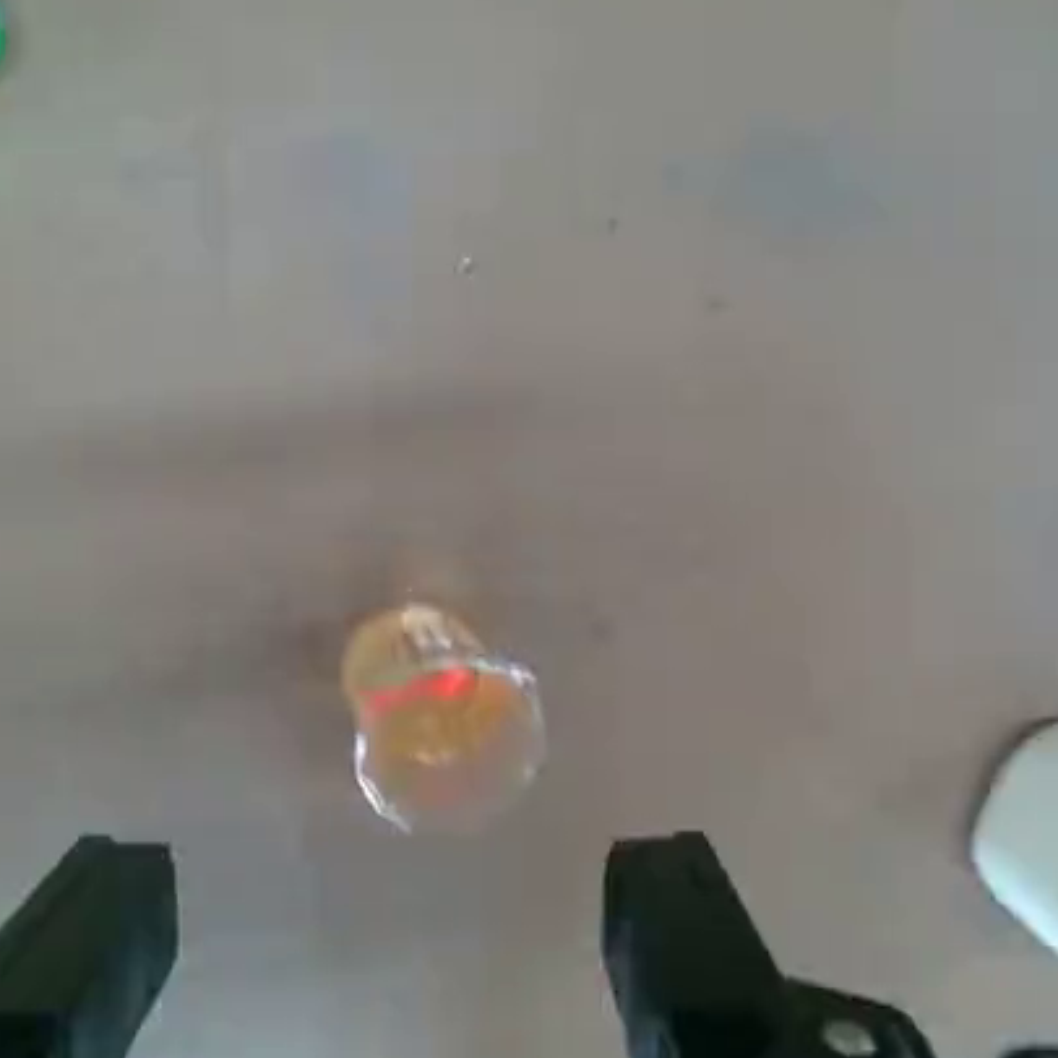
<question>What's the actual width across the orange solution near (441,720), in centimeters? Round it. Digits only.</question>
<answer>8</answer>
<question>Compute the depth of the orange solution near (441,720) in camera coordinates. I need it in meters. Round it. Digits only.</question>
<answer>0.48</answer>
